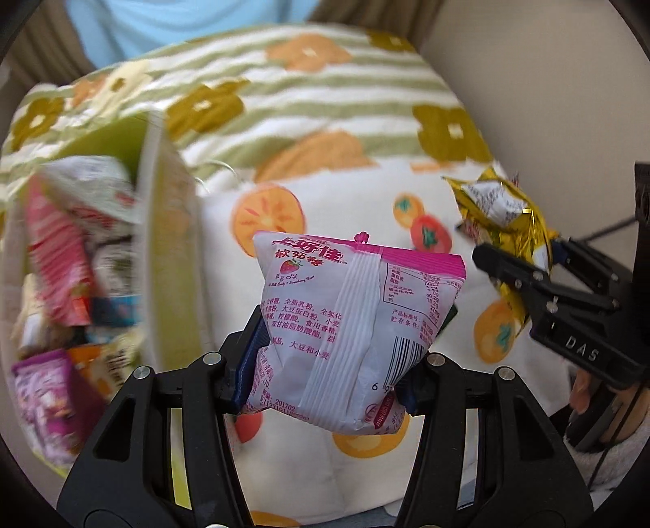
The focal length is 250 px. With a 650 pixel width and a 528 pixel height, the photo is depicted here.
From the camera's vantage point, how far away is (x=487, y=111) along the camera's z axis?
0.703 metres

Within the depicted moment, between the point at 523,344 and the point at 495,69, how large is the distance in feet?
3.066

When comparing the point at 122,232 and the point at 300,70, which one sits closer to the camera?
the point at 122,232

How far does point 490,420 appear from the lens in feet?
0.168

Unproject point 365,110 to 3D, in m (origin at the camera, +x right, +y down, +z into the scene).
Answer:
(0.110, -0.379, 0.599)

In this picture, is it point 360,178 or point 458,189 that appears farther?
point 360,178

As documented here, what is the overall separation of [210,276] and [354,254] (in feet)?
0.653

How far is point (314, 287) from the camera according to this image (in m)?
0.085

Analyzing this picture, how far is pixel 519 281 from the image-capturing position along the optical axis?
0.371ft

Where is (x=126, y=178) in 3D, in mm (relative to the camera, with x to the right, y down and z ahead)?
(-165, -60, 154)

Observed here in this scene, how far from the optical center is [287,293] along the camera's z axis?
0.084 m

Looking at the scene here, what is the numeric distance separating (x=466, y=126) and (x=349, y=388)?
2.704ft

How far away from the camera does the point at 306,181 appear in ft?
0.981

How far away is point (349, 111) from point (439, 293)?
63.9 centimetres

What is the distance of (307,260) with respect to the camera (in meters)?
0.092

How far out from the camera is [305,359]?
0.232 feet

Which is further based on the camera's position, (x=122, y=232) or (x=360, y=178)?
(x=360, y=178)

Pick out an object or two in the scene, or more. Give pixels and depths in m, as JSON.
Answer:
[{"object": "green cardboard box", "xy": [167, 252], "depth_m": 0.149}, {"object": "puffy pink-and-white plastic packet", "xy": [358, 337], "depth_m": 0.073}, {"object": "soft persimmon-printed cloth", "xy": [358, 203], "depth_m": 0.294}]
